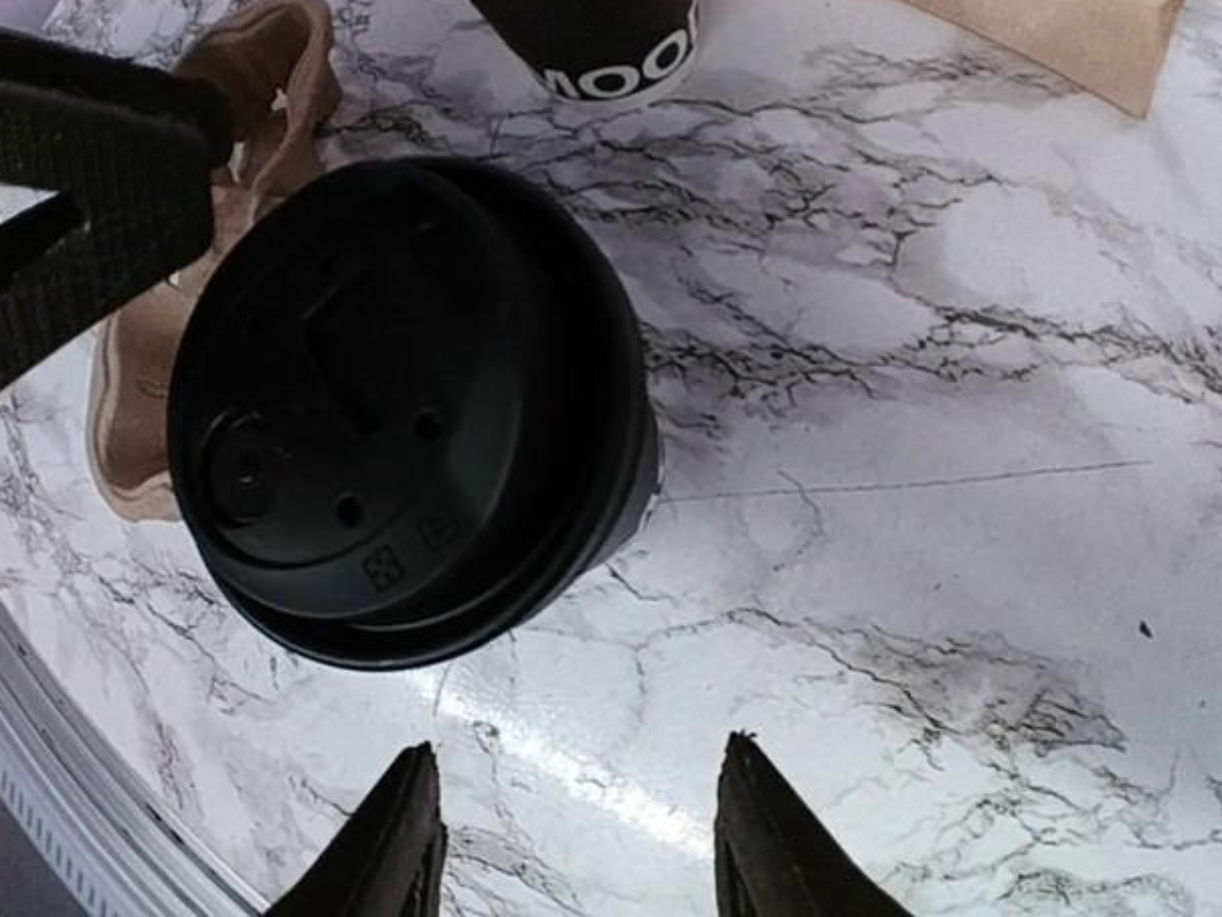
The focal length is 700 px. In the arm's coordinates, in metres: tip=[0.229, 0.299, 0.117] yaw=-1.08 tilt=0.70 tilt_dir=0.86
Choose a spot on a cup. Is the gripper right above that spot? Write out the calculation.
Cup: at (413, 432)
Going straight down, the gripper lands at: (681, 667)
Error right in the image ≈ -0.018 m
Error up in the image ≈ 0.051 m
Image right, in the arm's axes = (cos(yaw), sin(yaw)) = (cos(-1.08), sin(-1.08)) = (0.471, -0.882)
Image up, in the arm's axes = (-sin(yaw), cos(yaw)) = (0.882, 0.471)
Move = error right × image right + error up × image up = -0.018 × (0.471, -0.882) + 0.051 × (0.882, 0.471) = (0.037, 0.040) m
Target = tip + move = (0.229, 0.299) + (0.037, 0.040) = (0.266, 0.339) m
Distance to move = √(0.037² + 0.040²) = 0.054 m
Lined up (within 0.02 m)? 0.054 ≥ 0.02, so no
